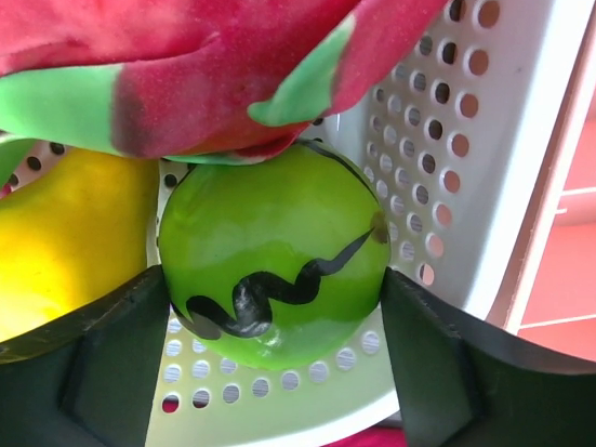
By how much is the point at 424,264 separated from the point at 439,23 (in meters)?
0.078

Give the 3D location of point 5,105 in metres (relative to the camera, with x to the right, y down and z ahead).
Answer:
(-0.063, -0.025, 0.088)

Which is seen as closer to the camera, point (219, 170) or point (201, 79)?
point (201, 79)

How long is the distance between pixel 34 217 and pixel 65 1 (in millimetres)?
74

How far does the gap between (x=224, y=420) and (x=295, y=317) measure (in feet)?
0.196

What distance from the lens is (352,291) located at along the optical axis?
12.6cm

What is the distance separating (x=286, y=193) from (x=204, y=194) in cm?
2.3

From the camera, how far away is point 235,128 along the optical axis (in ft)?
0.300

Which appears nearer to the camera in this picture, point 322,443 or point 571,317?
point 322,443

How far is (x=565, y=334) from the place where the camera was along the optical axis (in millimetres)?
234

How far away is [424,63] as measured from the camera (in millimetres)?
135

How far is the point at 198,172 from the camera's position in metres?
0.127

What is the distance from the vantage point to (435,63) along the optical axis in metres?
0.131

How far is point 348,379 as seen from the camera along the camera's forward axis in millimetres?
156

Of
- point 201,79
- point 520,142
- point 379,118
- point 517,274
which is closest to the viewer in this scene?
point 201,79

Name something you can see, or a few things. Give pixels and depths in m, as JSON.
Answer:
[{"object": "yellow mango", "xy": [47, 248], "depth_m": 0.119}, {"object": "red-and-green dragon fruit", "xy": [155, 31], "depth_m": 0.074}]

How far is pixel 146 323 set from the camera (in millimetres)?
116

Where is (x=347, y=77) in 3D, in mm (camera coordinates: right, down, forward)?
(10, -30, 87)
